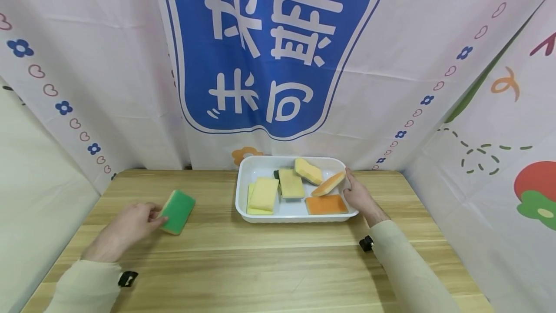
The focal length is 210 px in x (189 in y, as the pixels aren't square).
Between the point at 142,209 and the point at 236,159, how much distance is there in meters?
0.312

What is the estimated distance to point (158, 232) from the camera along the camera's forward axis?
0.545 meters

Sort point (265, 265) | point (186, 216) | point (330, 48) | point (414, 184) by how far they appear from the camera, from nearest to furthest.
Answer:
point (330, 48) → point (265, 265) → point (186, 216) → point (414, 184)

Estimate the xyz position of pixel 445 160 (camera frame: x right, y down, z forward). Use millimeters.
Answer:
(504, 13, 654)

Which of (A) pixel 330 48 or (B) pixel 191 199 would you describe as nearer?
(A) pixel 330 48

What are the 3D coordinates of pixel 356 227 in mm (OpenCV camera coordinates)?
(209, 230, 610)

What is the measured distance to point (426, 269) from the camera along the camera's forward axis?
1.389 ft

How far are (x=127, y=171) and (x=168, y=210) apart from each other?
11.27 inches

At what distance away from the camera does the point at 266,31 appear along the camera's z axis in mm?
408

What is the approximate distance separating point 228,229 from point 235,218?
3.6 centimetres

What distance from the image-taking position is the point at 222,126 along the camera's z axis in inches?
22.74

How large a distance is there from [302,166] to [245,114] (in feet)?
0.829

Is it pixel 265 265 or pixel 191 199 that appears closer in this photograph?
pixel 265 265

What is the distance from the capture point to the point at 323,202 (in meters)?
0.652

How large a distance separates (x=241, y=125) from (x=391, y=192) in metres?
0.565

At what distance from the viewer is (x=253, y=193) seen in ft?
2.080

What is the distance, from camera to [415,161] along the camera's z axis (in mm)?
789

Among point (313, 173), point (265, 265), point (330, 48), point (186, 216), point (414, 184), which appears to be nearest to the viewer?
point (330, 48)

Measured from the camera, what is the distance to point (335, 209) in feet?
2.088

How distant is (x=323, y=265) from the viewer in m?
0.527

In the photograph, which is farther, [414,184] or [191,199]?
[414,184]

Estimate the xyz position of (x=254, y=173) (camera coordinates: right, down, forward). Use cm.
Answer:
(-9.8, 6.1, 69.2)

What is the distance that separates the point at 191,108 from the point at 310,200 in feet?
1.456
